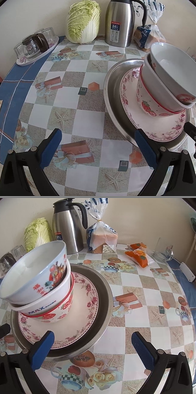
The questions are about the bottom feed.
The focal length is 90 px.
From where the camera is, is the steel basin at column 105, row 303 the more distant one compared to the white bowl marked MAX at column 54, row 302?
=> Yes.
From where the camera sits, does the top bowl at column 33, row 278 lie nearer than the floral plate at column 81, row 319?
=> Yes.
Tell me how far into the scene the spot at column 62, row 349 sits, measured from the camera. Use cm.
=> 11.4
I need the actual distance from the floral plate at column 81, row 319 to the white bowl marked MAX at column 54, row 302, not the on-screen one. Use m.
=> 0.079
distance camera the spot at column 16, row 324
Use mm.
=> 131
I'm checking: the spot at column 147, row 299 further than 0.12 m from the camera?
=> Yes.
